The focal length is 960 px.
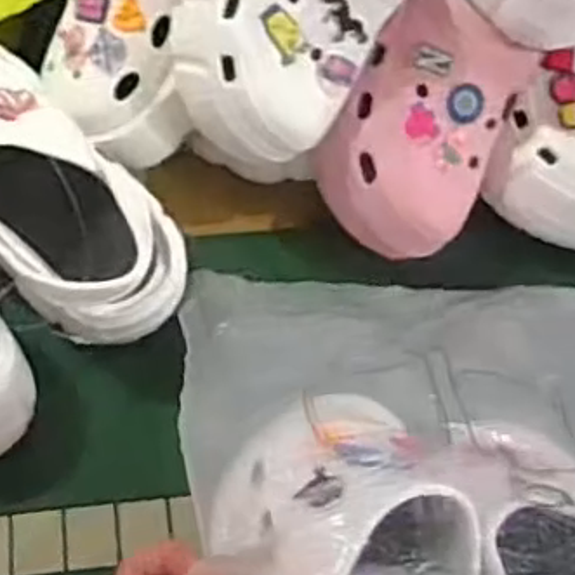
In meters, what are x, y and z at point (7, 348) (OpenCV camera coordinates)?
(-0.163, 0.036, 0.552)

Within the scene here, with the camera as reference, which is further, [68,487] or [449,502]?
[68,487]

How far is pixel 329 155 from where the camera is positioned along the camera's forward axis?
64.5 cm

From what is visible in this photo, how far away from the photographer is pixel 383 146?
633mm

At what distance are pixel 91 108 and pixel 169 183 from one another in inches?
4.27

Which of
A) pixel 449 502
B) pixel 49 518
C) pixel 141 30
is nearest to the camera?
pixel 449 502

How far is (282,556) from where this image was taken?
41.7cm

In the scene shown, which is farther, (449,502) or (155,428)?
(155,428)

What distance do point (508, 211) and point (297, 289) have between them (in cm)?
16.0

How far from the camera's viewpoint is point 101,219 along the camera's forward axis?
0.572 meters

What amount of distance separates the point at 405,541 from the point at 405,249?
28.6cm

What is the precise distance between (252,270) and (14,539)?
0.255 metres

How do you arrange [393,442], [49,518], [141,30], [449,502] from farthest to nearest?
[141,30], [49,518], [393,442], [449,502]

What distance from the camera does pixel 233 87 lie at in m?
0.590

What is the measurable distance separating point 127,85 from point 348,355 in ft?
0.750

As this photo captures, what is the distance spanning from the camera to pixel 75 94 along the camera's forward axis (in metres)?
0.643

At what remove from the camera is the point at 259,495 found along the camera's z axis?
1.485ft

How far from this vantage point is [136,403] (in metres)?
0.598

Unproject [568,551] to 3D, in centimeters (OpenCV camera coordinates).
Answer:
(12.0, 11.3, 41.0)

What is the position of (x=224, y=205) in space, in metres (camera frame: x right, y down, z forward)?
(-0.048, -0.060, 0.731)

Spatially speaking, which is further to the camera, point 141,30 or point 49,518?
point 141,30

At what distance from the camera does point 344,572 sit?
390 millimetres

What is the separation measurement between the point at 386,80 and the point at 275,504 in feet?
1.024
